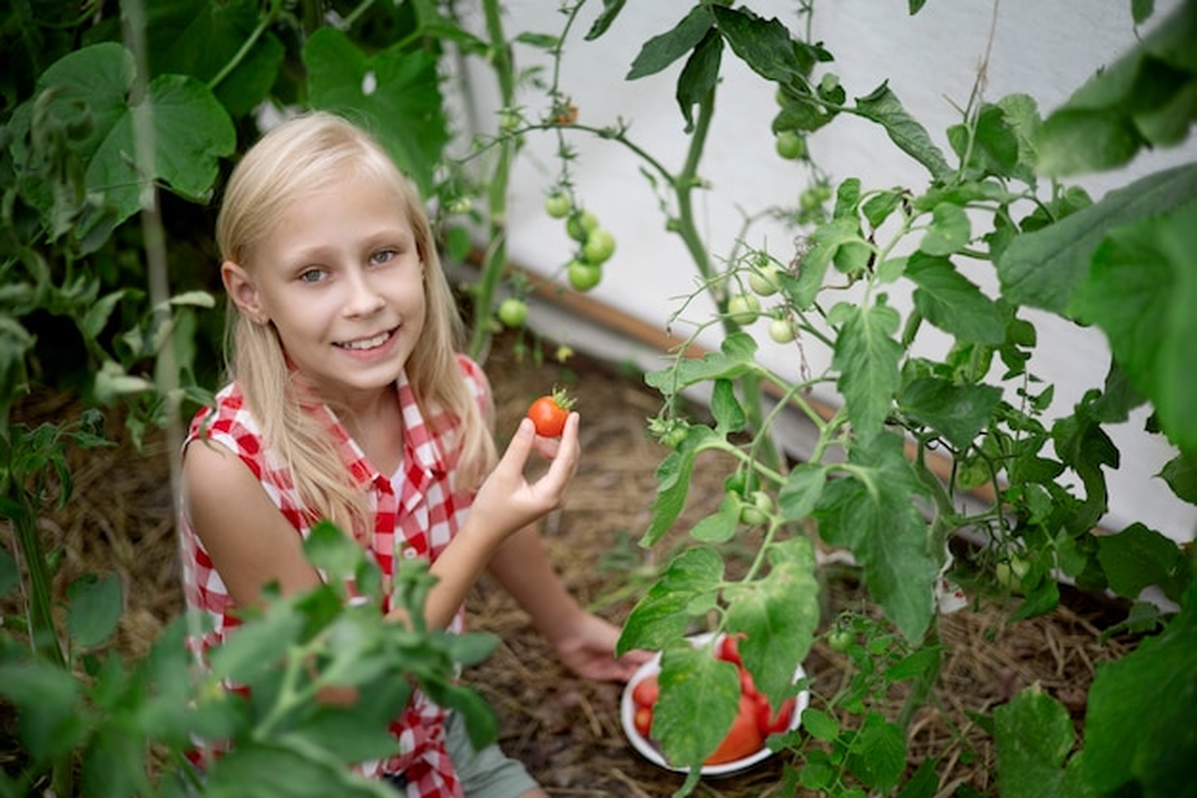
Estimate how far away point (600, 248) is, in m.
1.841
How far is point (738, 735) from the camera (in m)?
1.661
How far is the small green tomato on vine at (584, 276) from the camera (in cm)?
184.4
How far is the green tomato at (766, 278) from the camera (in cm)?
129.2
